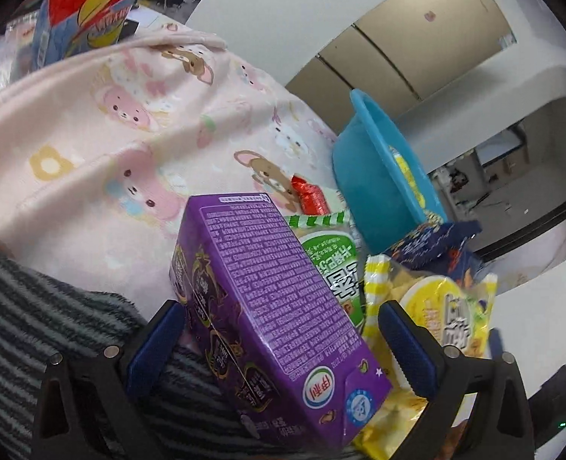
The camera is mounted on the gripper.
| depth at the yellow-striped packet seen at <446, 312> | 10.5 centimeters. |
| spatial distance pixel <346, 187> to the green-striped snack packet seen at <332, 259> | 17.2 centimeters. |
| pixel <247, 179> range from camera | 20.0 centimeters. |
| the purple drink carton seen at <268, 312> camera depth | 7.2 centimeters. |
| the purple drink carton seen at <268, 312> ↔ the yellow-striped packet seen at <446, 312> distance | 10.8 centimeters. |
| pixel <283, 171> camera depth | 24.2 centimeters. |
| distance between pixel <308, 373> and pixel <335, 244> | 9.9 centimeters. |
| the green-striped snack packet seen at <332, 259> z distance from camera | 14.6 centimeters. |
